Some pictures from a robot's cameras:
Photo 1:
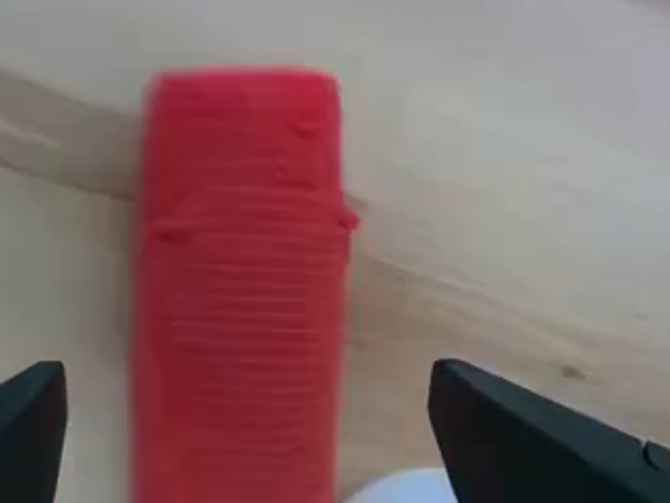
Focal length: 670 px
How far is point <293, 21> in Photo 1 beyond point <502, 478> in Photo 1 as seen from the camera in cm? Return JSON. {"estimate_cm": 6.4}
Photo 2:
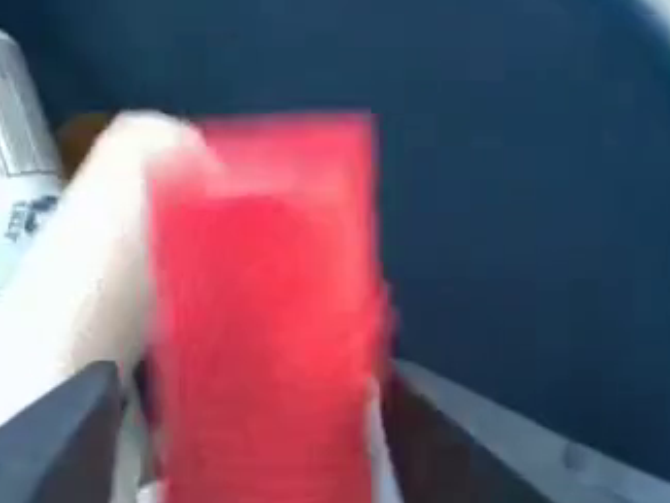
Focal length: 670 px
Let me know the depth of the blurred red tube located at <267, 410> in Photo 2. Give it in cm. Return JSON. {"estimate_cm": 9.9}
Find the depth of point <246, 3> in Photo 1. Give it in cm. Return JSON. {"estimate_cm": 15.2}
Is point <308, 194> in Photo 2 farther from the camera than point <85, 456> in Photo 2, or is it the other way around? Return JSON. {"estimate": "point <308, 194> in Photo 2"}
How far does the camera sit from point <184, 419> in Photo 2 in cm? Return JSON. {"estimate_cm": 9.7}
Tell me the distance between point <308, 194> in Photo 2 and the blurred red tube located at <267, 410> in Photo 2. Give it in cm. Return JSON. {"estimate_cm": 3.2}
